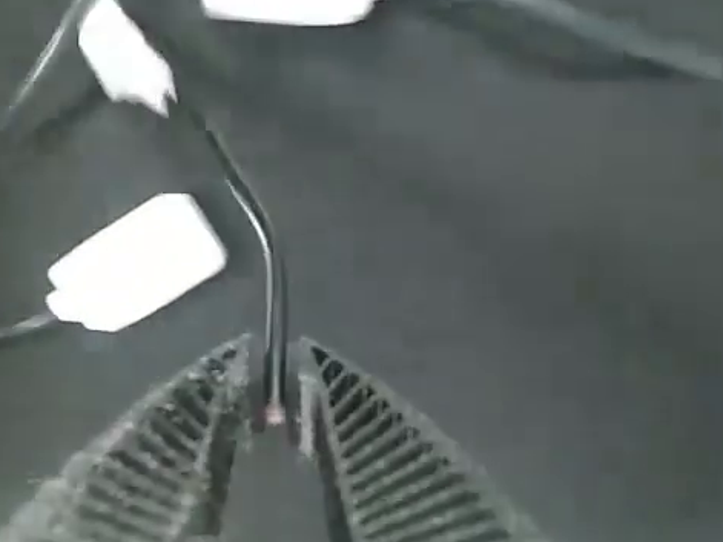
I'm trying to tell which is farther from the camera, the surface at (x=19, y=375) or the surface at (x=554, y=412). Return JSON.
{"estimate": "surface at (x=554, y=412)"}
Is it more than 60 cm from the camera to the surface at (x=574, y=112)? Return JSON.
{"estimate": false}
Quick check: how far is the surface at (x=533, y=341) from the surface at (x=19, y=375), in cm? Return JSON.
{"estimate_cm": 19.9}
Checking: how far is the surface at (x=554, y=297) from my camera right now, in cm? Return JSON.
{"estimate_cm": 28.3}
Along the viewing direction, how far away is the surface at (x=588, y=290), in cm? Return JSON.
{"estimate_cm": 28.5}
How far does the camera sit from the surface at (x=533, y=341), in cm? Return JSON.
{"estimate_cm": 28.5}
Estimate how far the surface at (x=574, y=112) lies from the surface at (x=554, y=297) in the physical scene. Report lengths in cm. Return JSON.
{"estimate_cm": 7.2}
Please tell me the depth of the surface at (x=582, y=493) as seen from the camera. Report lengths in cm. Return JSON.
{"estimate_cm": 30.1}
